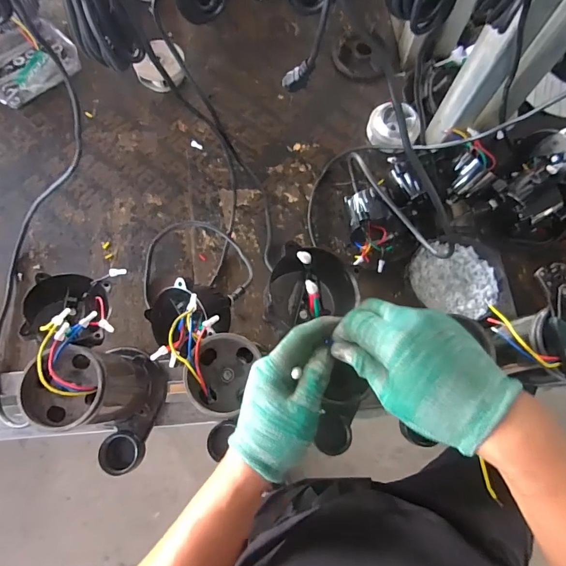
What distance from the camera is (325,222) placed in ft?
2.231

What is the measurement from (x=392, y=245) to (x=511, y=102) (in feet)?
0.892

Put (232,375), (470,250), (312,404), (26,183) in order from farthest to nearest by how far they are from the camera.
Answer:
(26,183), (470,250), (232,375), (312,404)

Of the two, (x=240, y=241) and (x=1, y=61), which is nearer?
(x=240, y=241)

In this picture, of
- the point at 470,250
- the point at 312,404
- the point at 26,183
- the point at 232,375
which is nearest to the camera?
the point at 312,404

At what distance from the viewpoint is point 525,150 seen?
686mm

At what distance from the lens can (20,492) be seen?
1.309 metres

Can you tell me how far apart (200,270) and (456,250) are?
432 millimetres

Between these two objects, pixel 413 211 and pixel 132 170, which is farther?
pixel 132 170

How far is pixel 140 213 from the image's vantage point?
26.98 inches

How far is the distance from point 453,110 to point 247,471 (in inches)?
22.61

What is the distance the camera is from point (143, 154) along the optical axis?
71.6 centimetres

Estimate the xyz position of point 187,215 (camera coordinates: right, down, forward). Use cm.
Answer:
(-16.9, -12.1, 67.5)

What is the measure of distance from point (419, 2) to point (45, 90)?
27.44 inches

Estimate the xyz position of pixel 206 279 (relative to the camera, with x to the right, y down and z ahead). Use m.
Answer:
(-0.129, -0.006, 0.642)

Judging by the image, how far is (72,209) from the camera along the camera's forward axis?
0.674 metres

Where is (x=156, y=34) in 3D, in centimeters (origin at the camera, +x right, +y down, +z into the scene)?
(-25.8, -50.5, 77.2)

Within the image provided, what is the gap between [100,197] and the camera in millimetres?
688

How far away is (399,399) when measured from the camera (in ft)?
0.926

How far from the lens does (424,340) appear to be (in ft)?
0.896

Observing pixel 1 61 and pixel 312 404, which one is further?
pixel 1 61

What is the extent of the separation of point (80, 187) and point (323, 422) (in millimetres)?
587

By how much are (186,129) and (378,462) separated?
1.186 meters
